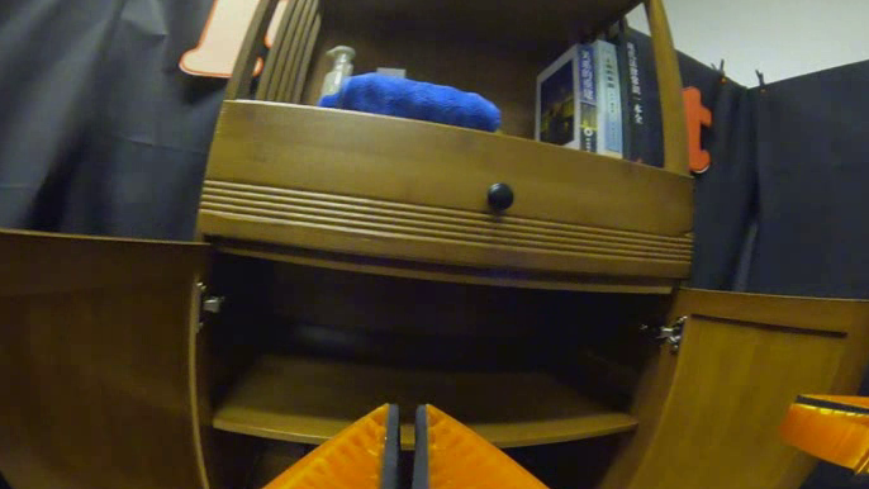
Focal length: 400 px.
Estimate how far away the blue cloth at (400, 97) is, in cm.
42.0
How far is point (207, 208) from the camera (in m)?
0.321
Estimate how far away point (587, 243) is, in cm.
37.8
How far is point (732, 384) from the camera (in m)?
0.279
